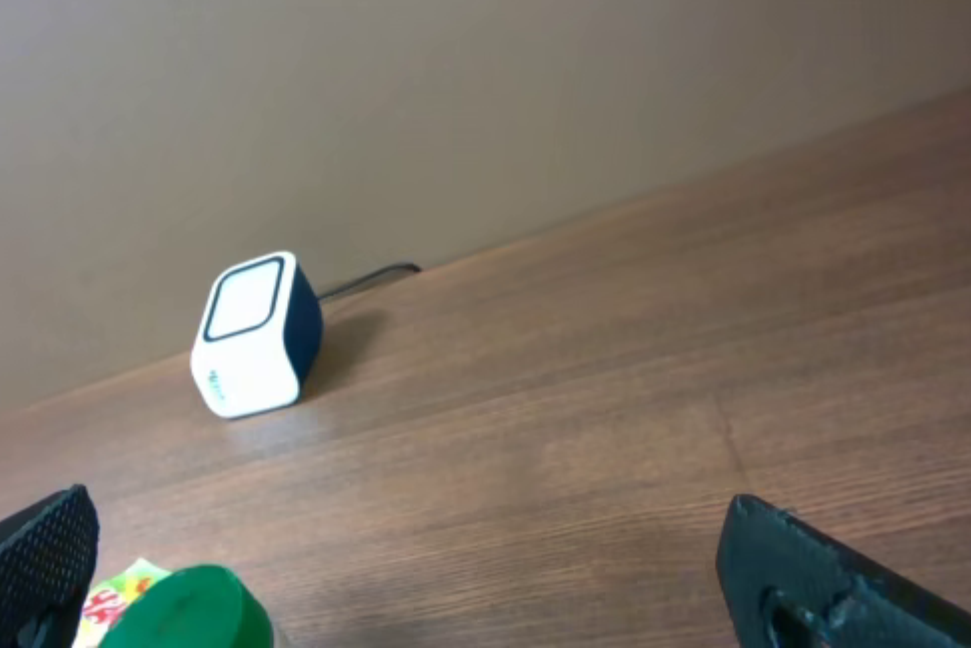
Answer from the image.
(1) depth from camera for the green-lidded jar
[A] 241 mm
[B] 165 mm
[C] 352 mm
[D] 113 mm
Solution: [A] 241 mm
(2) What's the sideways correction so the jaws line up with the green-lidded jar?
[A] left 79 mm
[B] right 79 mm
Solution: [A] left 79 mm
(3) Find the gripper-frame vertical offset from the pointing axis to the green-lidded jar.
[A] down 140 mm
[B] up 140 mm
Solution: [A] down 140 mm
